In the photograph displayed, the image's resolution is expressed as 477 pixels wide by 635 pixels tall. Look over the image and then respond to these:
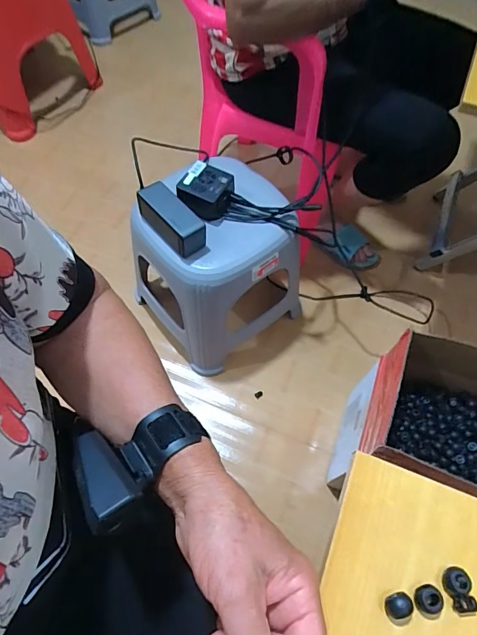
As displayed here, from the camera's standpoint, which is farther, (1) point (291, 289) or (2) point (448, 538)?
(1) point (291, 289)

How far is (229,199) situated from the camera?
0.700 m

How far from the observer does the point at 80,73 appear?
50.89 inches

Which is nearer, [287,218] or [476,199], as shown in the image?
[287,218]

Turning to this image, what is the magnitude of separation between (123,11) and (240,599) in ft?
5.807

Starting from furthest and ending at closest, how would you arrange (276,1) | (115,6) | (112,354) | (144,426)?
(115,6) > (276,1) > (112,354) > (144,426)

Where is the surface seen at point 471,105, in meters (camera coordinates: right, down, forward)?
(0.295, -0.267, 0.539)

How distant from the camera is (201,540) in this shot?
0.219 meters

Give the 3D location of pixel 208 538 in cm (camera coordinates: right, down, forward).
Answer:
(-1.7, 12.6, 21.8)

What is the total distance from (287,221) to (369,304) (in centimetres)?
35.3

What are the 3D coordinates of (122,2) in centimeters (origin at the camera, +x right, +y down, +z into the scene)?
(-39.3, -106.0, 141.3)

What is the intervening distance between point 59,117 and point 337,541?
4.731 feet

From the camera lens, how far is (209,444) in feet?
0.881

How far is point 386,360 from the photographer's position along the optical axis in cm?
65.0

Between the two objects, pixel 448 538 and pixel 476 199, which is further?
pixel 476 199

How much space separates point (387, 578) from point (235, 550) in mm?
142

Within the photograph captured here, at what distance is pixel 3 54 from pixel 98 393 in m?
1.130

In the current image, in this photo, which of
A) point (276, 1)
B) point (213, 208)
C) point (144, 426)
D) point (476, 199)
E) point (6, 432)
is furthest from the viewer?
point (476, 199)

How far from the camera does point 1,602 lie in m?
0.236

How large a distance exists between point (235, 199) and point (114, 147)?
675 millimetres

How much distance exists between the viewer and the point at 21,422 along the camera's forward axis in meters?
0.223

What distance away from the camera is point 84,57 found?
51.22 inches

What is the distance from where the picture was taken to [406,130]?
734 mm
